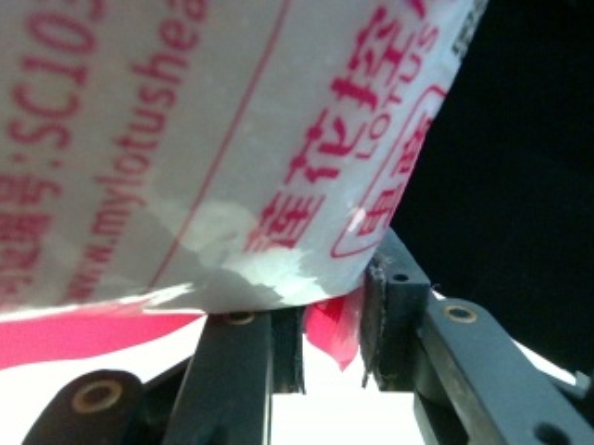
Question: In this picture, how far from the camera is the bag at <130, 139>? In m, please. A rough figure will do. Answer in JSON.
Answer: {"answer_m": 0.05}

Question: Estimate the distance from the camera to the spot at <455, 327>. In m, please. A rough figure will do. Answer in JSON.
Answer: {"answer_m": 0.07}

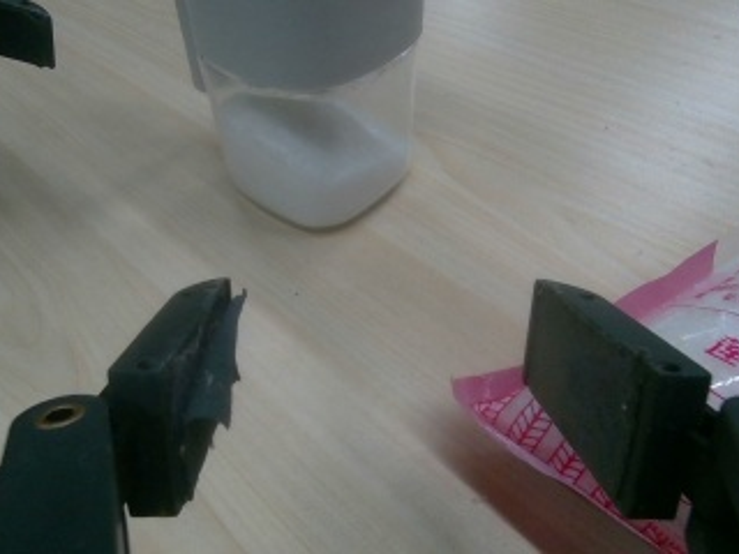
Question: In this picture, how far from the camera is the spot at <583, 375>? In m, please. A rough figure will do. Answer in JSON.
Answer: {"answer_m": 0.09}

Question: Estimate the distance from the camera to the jug at <315, 111>. In m, please. A rough figure will do. Answer in JSON.
Answer: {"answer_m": 0.18}

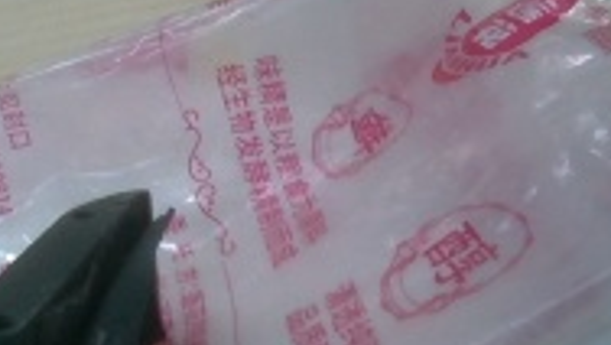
Question: In this picture, how far from the camera is the spot at <11, 336>? In m, please. A rough figure will do. Answer in JSON.
Answer: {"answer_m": 0.06}

Question: Estimate the distance from the camera to the spot at <37, 252>. In m, please. A rough figure will do. Answer in JSON.
Answer: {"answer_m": 0.08}

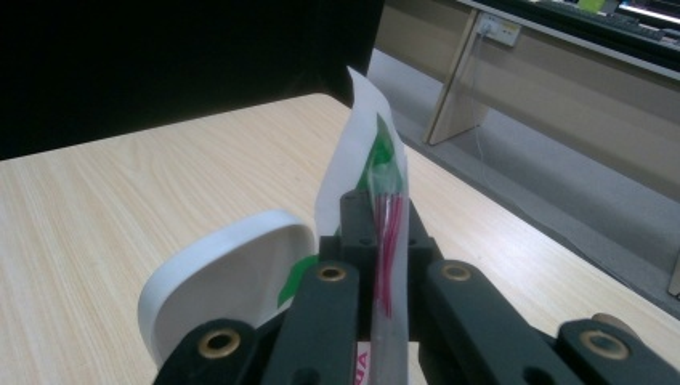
Question: In this picture, how far from the camera is the spot at <582, 193>? In m, please. A rough figure will do. Answer in JSON.
Answer: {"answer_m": 1.81}

Question: Estimate the distance from the camera to the spot at <58, 95>. In m, please. A rough figure will do. Answer in JSON.
Answer: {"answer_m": 0.75}

